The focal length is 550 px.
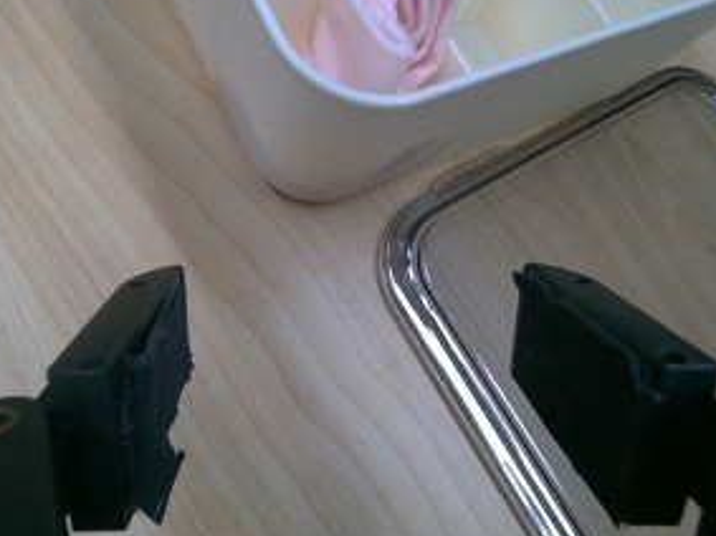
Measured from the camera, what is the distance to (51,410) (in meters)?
0.063

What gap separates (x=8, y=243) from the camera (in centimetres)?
16.4

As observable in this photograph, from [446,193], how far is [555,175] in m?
0.053

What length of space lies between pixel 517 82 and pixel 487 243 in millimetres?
73

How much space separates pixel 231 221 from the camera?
0.188 metres

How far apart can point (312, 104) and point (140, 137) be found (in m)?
0.085

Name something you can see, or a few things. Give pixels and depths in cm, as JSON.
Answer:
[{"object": "tray", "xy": [340, 137], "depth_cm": 14.7}, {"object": "pink cloth", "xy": [390, 18], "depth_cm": 15.8}]

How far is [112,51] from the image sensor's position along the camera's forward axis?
0.192 metres

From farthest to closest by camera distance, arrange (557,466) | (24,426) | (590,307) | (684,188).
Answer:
(684,188), (557,466), (590,307), (24,426)

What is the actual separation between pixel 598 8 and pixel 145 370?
20.1cm

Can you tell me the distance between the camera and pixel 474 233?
0.213 meters

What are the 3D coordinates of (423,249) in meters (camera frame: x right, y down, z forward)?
(0.023, -0.007, 0.203)

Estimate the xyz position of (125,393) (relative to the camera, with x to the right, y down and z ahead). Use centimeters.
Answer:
(-3.0, 1.6, 6.8)

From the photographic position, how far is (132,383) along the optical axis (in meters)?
0.069

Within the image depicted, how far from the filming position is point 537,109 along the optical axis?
0.678 ft

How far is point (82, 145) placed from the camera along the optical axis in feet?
0.589

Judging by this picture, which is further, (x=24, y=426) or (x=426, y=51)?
(x=426, y=51)

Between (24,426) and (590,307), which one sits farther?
(590,307)
